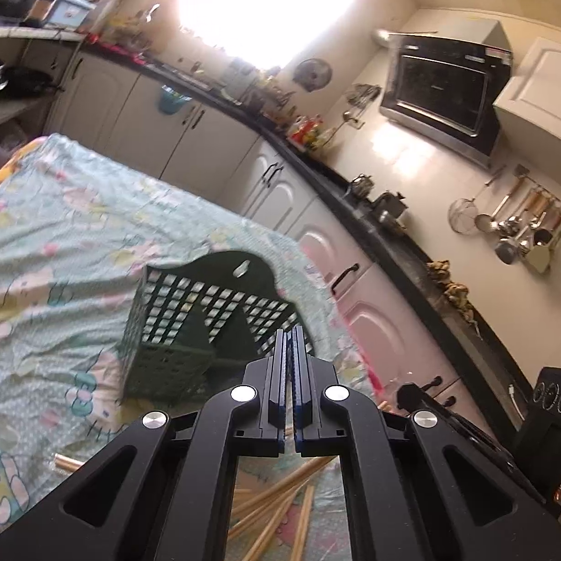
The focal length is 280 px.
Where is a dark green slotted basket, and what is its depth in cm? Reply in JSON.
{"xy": [215, 312], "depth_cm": 28.5}
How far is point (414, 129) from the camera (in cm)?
134.1
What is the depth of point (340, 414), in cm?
7.1
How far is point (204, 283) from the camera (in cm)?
25.5
